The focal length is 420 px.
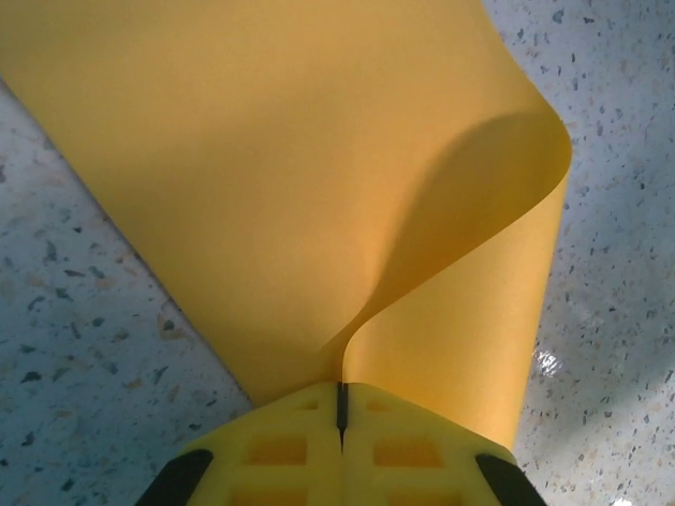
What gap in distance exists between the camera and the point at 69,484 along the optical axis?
0.075 metres

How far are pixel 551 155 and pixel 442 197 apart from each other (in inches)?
1.46

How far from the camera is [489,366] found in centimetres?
10.8

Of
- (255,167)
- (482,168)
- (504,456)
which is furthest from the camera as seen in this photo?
(482,168)

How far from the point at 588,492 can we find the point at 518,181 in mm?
109

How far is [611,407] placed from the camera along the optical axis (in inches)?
5.45

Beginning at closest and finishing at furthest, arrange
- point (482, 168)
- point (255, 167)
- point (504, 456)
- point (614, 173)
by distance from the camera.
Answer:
point (504, 456) → point (255, 167) → point (482, 168) → point (614, 173)

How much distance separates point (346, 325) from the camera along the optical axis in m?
0.093

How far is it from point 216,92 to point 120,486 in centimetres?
7.7

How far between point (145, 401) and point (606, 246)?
0.440 feet

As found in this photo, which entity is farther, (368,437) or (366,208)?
(366,208)

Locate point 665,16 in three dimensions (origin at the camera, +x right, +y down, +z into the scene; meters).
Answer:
(0.102, -0.074, 0.129)

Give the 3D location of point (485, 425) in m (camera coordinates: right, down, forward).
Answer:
(0.039, 0.046, 0.110)

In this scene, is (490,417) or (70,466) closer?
(70,466)

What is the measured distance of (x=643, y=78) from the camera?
128 mm

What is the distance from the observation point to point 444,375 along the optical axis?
0.103 metres

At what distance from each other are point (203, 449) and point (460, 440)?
0.132 feet

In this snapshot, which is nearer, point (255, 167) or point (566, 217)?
point (255, 167)

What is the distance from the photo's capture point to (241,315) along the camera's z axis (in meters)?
0.084

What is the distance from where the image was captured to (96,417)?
0.249ft

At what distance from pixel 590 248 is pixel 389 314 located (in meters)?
0.073

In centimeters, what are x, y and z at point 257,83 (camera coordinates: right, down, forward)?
(-1.6, -3.3, 8.0)

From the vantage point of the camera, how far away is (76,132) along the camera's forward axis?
0.069 m
